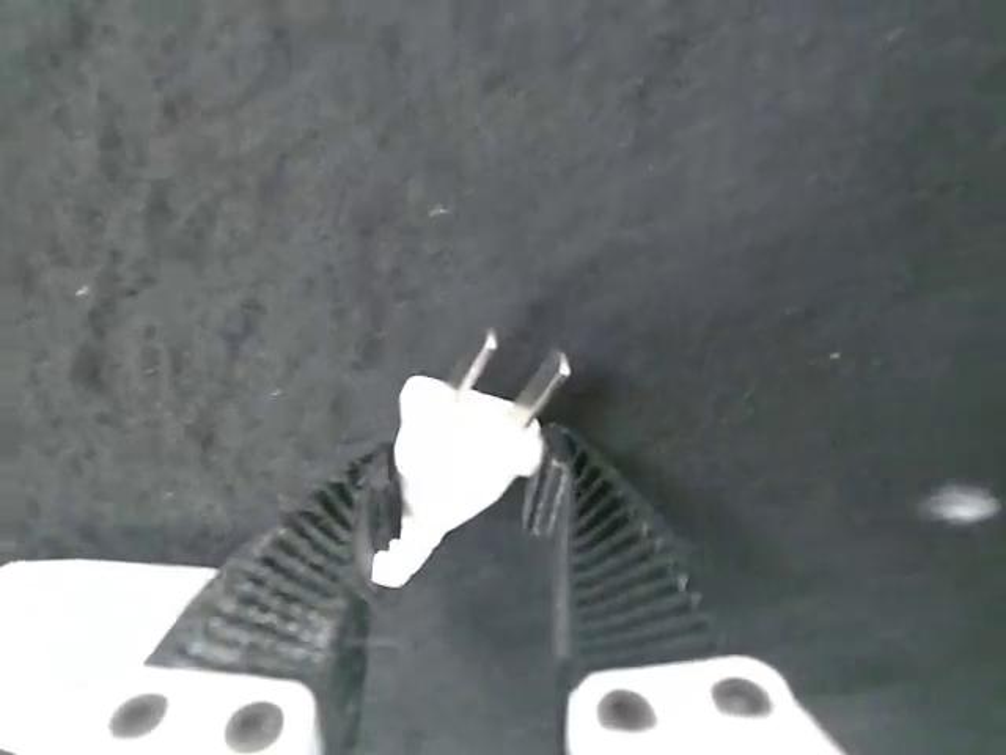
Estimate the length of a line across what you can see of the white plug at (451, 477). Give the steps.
Physical span ≈ 2.0 cm
Edges: (400, 417), (480, 511)
Apparent span = √((480 - 400)² + (511 - 417)²) = 123 px
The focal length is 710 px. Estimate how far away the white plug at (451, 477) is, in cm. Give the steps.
Depth = focal length × physical span / apparent span = 710 × 2.0 / 123 = 11.5 cm
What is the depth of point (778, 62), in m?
0.11
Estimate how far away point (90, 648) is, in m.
0.14
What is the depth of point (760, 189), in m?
0.12
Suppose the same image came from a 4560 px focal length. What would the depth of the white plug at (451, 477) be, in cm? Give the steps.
Depth = focal length × physical span / apparent span = 4560 × 2.0 / 123 = 74.1 cm
